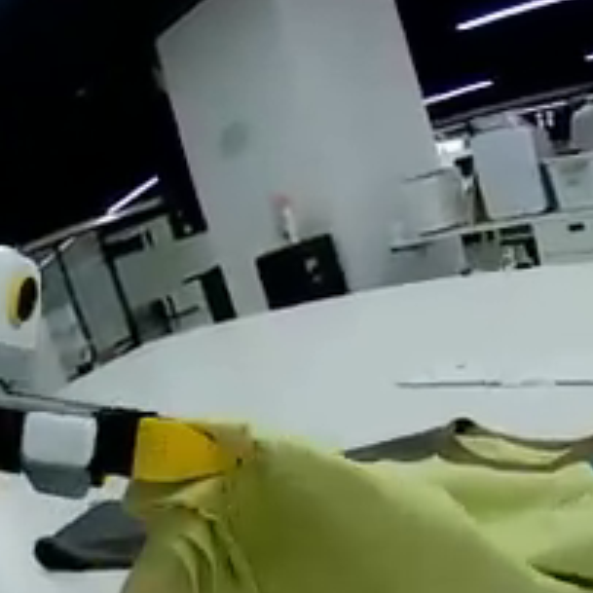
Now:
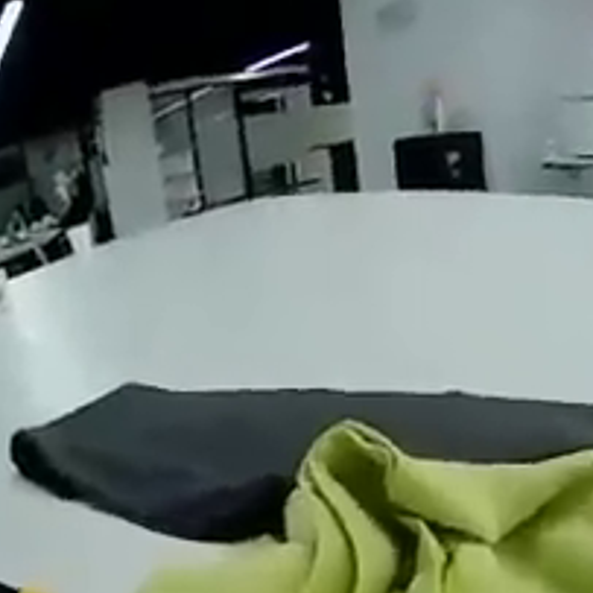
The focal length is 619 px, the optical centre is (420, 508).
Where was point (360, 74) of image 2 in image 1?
[212, 202]
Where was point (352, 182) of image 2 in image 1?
[226, 306]
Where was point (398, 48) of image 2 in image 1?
[241, 169]
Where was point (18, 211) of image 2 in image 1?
out of view
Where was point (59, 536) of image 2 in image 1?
[88, 587]
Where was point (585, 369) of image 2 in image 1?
[379, 423]
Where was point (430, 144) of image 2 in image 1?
[288, 256]
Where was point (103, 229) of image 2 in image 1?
hidden
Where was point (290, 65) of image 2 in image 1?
[146, 201]
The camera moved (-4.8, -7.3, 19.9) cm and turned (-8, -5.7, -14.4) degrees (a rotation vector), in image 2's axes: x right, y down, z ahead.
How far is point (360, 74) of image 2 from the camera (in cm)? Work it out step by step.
Same point in image 1: (212, 202)
Lens distortion: too large to triangulate
Depth ≈ 247.7 cm
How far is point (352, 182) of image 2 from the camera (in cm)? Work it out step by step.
Same point in image 1: (226, 306)
Lens distortion: too large to triangulate
Depth ≈ 291.5 cm
